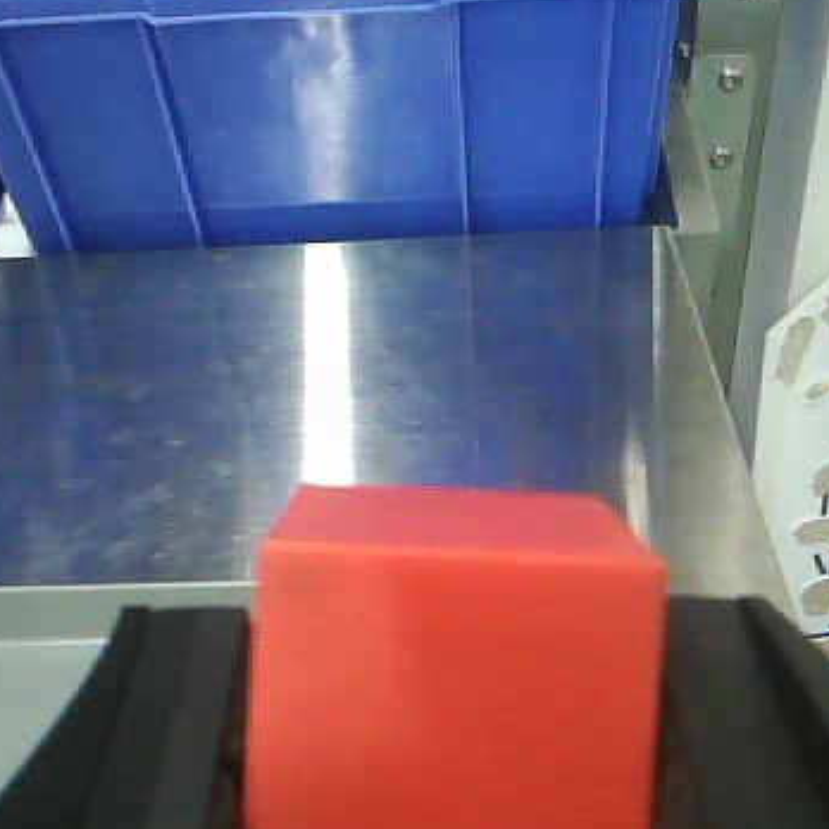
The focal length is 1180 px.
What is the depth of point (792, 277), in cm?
87.7
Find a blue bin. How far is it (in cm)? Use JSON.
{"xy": [418, 39], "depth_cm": 52.0}
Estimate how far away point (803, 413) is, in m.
0.921
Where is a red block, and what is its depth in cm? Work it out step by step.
Pixel: (458, 641)
Endpoints: (251, 707), (655, 730)
Span in pixels = sqrt((655 - 251)^2 + (730 - 707)^2) = 405 px
Real span ≈ 3.2 cm
Distance from the camera = focal length * real span / span in pixels = 1180 * 3.2 / 405 = 9.3 cm
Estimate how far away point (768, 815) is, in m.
0.082
